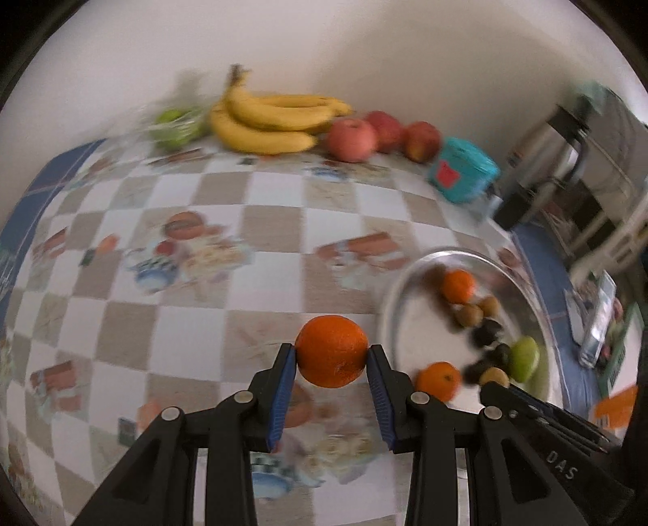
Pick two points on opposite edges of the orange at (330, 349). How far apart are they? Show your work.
Real size ≈ 3.8 cm
Opposite edges: (324, 387), (336, 315)
Size in the image = √((336 − 324)² + (387 − 315)²) = 73 px
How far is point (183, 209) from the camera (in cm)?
24.1
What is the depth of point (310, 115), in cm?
29.0
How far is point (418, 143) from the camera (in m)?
0.357
